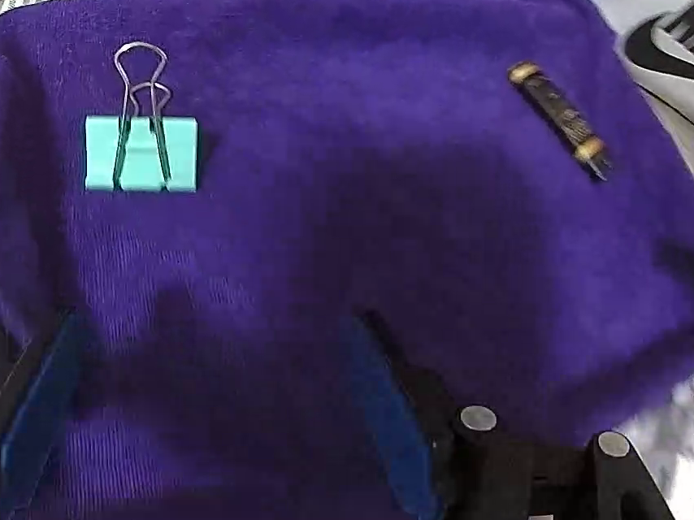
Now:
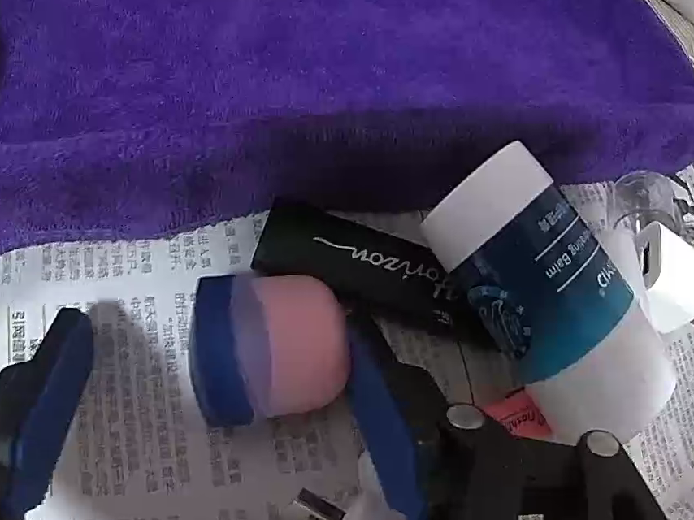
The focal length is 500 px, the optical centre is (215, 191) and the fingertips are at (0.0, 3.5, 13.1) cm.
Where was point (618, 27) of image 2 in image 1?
[677, 233]
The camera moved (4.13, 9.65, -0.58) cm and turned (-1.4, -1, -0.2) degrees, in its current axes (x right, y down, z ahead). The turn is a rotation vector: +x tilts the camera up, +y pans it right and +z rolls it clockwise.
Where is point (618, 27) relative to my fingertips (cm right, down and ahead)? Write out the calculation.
Same point in image 1: (677, 233)
Lens distortion: too large to triangulate
Depth by eye ≈ 18.1 cm
Right of the camera ≈ 20.3 cm
Down from the camera ≈ -8.3 cm
Offset = (right, down, depth) - fingertips = (20.3, -8.3, 18.1) - (0.0, 3.5, 13.1) = (20.3, -11.8, 5.0) cm
Between the fingers? no
